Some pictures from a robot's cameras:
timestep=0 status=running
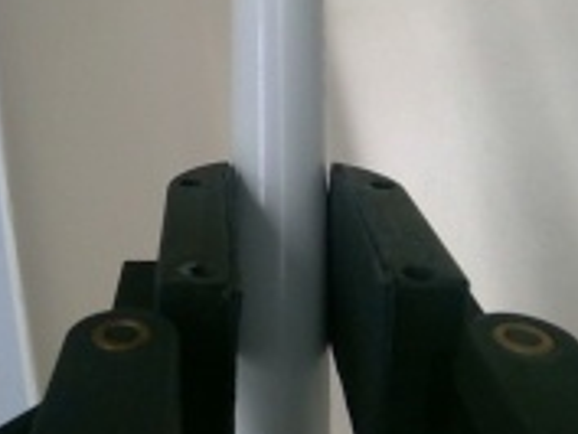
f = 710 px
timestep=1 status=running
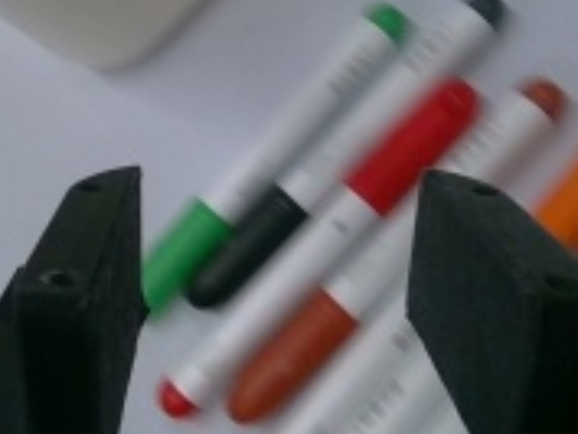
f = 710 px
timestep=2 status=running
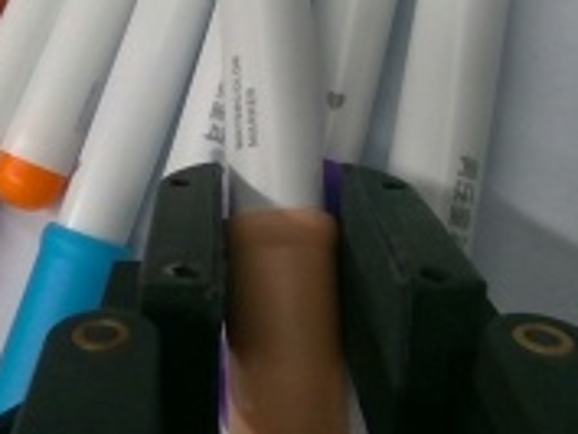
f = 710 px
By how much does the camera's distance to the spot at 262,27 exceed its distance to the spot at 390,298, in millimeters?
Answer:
20 millimetres.
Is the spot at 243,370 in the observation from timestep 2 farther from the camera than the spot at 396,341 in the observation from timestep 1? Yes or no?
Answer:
No.
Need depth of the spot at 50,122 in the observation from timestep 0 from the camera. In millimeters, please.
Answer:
136 millimetres.
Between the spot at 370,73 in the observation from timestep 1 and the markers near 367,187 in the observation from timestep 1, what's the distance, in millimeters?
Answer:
45 millimetres.
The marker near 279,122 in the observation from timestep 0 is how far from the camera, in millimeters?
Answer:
100 millimetres.
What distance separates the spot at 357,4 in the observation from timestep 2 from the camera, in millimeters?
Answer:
128 millimetres.
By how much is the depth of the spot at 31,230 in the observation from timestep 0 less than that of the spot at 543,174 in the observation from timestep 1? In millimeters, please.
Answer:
99 millimetres.
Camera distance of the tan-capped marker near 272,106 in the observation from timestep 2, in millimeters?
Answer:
91 millimetres.
